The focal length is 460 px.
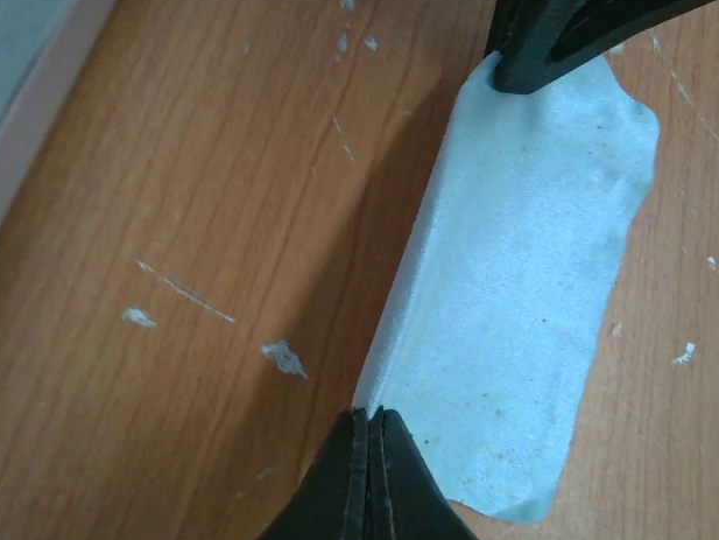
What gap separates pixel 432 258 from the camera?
122mm

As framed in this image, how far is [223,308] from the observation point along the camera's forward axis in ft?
0.391

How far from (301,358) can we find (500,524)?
6.8 centimetres

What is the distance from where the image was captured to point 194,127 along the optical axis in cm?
12.9

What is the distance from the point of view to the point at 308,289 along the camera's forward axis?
124 mm

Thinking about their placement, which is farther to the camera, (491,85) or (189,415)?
(491,85)

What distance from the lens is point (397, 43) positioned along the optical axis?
0.479ft

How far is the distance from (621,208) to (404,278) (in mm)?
76

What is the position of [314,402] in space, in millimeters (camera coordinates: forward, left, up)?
(118, 12, -34)

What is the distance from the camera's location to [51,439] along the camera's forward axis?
106mm

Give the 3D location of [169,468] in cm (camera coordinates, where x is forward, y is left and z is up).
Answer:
(10.9, 4.6, -4.8)

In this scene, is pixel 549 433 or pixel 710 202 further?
pixel 710 202

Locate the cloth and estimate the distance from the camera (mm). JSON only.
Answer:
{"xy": [516, 285], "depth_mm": 128}

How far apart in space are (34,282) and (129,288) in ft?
0.075

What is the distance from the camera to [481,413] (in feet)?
0.391

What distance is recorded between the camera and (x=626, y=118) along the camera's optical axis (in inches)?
5.81

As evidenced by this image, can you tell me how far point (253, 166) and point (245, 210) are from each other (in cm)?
1.3
